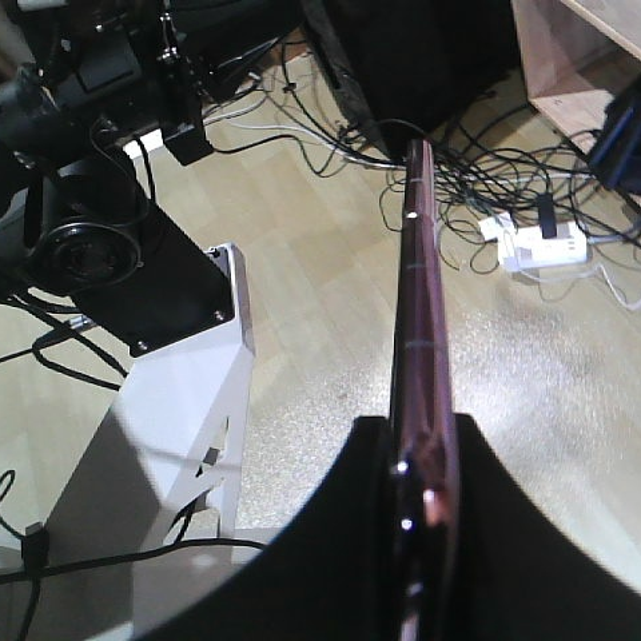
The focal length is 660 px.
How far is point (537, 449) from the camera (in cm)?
117.7
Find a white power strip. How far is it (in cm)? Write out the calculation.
Location: (524, 247)
Opposite edges: (499, 251), (586, 242)
Size in pixels = sqrt((586 - 499)**2 + (251 - 242)**2) = 87 px
Physical size ~ 17.8 cm
Distance = focal length * physical size / size in pixels = 660 * 17.8 / 87 = 135.0 cm
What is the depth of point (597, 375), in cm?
122.3
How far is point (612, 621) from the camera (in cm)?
6.2
